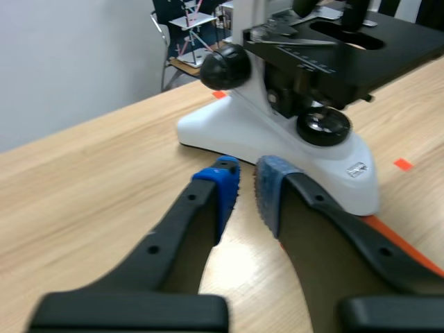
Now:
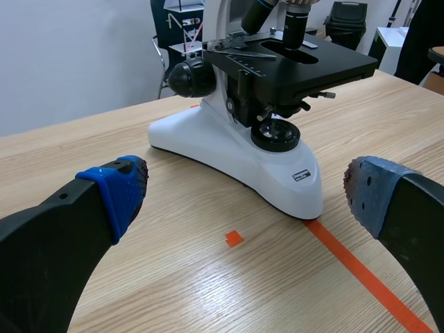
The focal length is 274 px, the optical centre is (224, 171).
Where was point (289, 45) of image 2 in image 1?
[349, 27]
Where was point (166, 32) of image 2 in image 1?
[165, 5]
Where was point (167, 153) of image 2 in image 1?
[199, 150]
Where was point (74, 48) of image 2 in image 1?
[70, 34]
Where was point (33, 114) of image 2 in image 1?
[37, 108]
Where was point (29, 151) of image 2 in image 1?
[52, 160]
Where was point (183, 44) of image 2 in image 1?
[185, 18]
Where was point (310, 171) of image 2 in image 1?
[365, 164]
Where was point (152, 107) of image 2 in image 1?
[171, 97]
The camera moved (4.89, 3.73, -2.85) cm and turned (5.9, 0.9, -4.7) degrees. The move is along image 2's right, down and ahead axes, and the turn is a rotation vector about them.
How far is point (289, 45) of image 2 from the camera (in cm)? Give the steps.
Match in image 1: (349, 27)
Lens distortion: small
With the camera's turn undone = (349, 27) rotated by (-5.9, -0.9, 4.7) degrees = (348, 72)
Parallax in x = 348 - 289 = 59 px
Pixels from centre = 348 - 224 = 124 px
Depth = (focal length × move right - pixels from centre × move ahead) / parallax = (274 × 4.89 - 124 × (-2.85)) / 59 = (1339.86 - (-353.4)) / 59 = 1693.26 / 59 = 28.7 cm
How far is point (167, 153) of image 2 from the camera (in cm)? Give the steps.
Match in image 1: (199, 150)
Lens distortion: small
With the camera's turn undone = (199, 150) rotated by (-5.9, -0.9, 4.7) degrees = (195, 176)
Parallax in x = 195 - 167 = 28 px
Pixels from centre = 195 - 224 = -29 px
Depth = (focal length × move right - pixels from centre × move ahead) / parallax = (274 × 4.89 - (-29) × (-2.85)) / 28 = (1339.86 - 82.65) / 28 = 1257.21 / 28 = 44.9 cm
